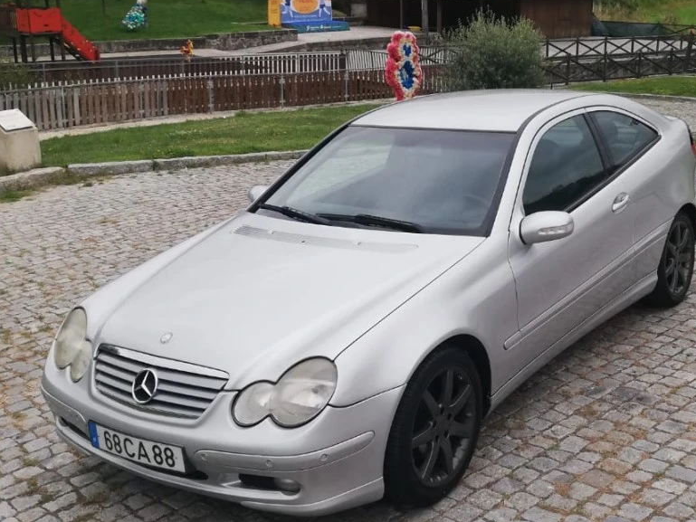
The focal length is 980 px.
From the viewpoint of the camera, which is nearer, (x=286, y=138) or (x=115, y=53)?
(x=286, y=138)

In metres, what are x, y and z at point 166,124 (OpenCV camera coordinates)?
(-3.84, -2.94, 21.40)

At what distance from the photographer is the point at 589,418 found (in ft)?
16.4

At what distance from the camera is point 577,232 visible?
5124 millimetres

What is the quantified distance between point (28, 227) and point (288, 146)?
544cm

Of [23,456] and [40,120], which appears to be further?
[40,120]

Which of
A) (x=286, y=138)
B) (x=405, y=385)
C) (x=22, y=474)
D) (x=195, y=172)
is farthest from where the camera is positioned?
(x=286, y=138)

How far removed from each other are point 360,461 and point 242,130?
1468 centimetres

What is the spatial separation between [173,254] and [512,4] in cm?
4755

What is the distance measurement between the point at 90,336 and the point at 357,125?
2208mm

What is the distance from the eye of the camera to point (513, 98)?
601cm

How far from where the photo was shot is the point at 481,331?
14.3 feet

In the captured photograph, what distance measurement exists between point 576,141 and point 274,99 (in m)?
20.3

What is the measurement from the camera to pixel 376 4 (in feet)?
181

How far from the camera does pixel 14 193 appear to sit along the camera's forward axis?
12.1 m

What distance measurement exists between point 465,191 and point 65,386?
2.11 meters

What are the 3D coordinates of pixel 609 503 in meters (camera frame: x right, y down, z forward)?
(1.13, 1.05, 4.17)

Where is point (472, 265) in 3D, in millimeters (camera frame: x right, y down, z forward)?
(576, 21, 4469)

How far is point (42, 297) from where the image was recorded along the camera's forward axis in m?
7.75

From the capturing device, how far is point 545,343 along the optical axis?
4.93 m

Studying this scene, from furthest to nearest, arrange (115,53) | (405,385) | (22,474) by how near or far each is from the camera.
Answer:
(115,53)
(22,474)
(405,385)

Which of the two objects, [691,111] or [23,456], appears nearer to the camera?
[23,456]

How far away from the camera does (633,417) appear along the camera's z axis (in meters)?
4.96
